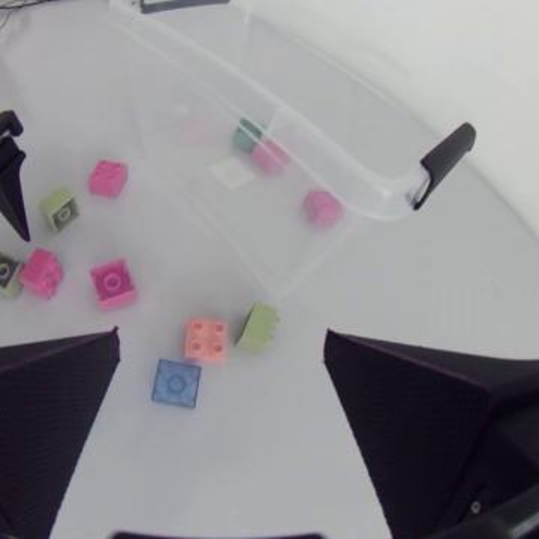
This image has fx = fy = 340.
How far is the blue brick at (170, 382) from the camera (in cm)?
24.0
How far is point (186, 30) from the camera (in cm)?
29.9
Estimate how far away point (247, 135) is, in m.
0.203
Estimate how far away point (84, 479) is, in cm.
19.5
